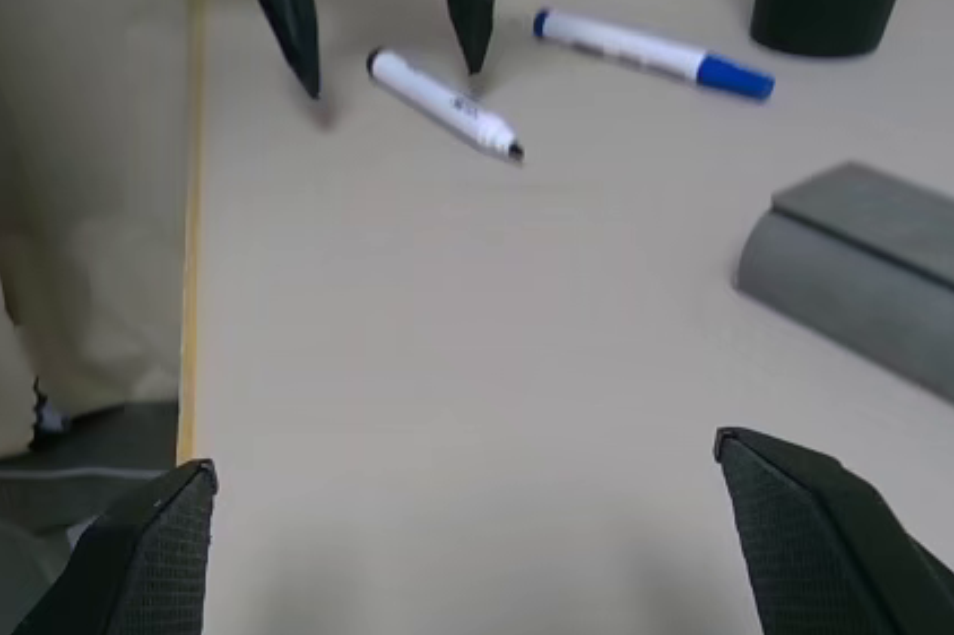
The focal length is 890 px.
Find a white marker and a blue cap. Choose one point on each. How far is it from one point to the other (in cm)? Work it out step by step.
White marker: pixel (451, 107), depth: about 36.0 cm
Blue cap: pixel (717, 73), depth: about 38.1 cm
Gap across the image: about 11.8 cm
Depth gap = 38.1 - 36.0 = 2.1 cm
Distance = sqrt(gap across the image^2 + depth gap^2) = sqrt(11.8^2 + 2.1^2) = 12.0 cm
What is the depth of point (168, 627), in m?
0.107
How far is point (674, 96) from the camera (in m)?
0.385
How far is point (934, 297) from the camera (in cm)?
22.8
